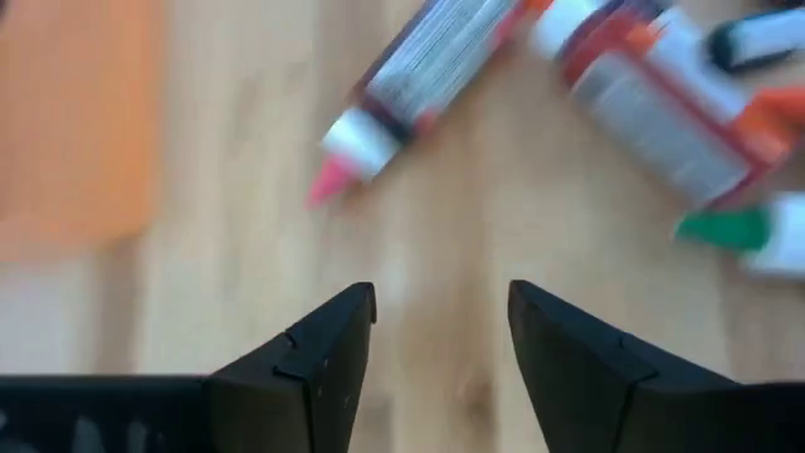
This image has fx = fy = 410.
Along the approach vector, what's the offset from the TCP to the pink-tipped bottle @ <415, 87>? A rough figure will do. Approx. 7 centimetres.
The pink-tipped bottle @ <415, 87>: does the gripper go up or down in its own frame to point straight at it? Up.
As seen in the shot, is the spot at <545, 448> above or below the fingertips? Below.
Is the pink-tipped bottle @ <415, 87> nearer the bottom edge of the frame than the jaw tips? No.
